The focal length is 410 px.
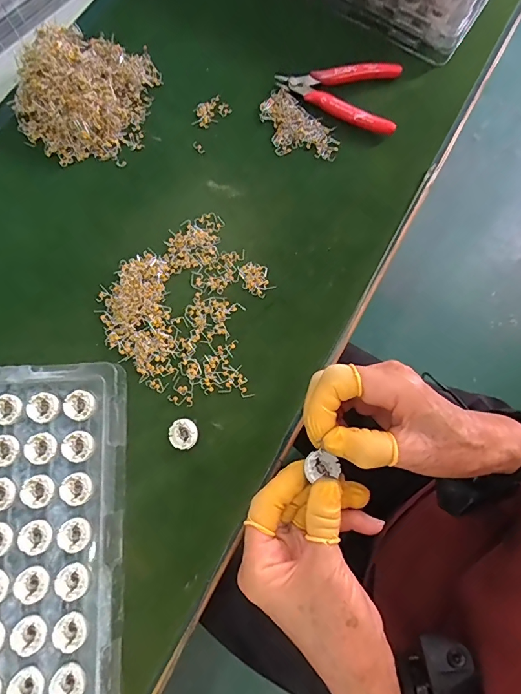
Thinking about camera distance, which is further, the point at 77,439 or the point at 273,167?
the point at 273,167

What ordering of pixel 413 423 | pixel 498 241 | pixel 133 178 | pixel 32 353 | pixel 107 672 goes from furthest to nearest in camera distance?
pixel 498 241 → pixel 133 178 → pixel 32 353 → pixel 107 672 → pixel 413 423

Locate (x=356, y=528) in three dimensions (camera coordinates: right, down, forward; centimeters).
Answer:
(6.3, 11.9, 27.0)

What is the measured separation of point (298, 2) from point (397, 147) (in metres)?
0.20

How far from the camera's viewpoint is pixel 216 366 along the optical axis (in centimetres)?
34.3

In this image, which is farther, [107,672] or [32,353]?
[32,353]

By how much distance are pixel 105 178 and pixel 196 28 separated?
0.18 metres

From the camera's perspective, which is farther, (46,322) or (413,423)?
(46,322)

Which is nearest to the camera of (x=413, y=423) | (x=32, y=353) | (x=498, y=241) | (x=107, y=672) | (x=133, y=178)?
(x=413, y=423)

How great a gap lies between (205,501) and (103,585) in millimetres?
88

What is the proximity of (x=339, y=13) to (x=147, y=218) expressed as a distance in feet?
1.02

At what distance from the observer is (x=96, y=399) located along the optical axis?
0.32 m

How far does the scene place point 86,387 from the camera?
1.059ft

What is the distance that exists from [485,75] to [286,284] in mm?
318

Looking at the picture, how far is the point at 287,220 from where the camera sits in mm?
376

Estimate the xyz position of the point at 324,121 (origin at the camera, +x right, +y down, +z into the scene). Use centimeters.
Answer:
(6.3, -22.1, 40.1)

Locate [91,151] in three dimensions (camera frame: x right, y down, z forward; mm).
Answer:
(-157, -182, 381)

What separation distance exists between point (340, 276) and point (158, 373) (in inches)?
7.03

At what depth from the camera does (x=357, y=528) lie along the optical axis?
269 millimetres

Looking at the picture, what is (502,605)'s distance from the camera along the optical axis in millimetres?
253

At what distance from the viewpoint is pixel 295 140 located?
1.297ft

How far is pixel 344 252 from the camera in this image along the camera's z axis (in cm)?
37.0

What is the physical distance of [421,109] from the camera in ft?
1.38
